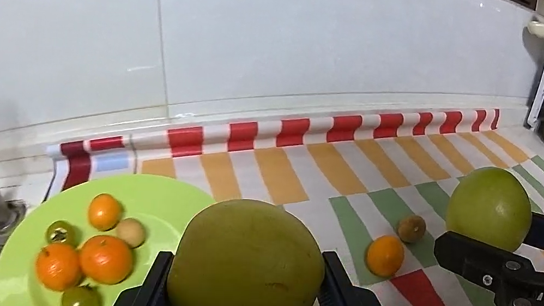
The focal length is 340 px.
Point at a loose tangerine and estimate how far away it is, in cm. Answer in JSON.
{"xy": [385, 254], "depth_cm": 25.4}
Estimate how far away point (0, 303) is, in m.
0.20
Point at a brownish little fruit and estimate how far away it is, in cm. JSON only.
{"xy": [411, 228], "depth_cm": 28.3}
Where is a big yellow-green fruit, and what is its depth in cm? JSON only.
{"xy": [245, 272], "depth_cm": 8.7}
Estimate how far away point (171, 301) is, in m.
0.10
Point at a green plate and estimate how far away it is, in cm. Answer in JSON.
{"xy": [163, 201], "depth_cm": 32.2}
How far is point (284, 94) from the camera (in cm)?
41.8
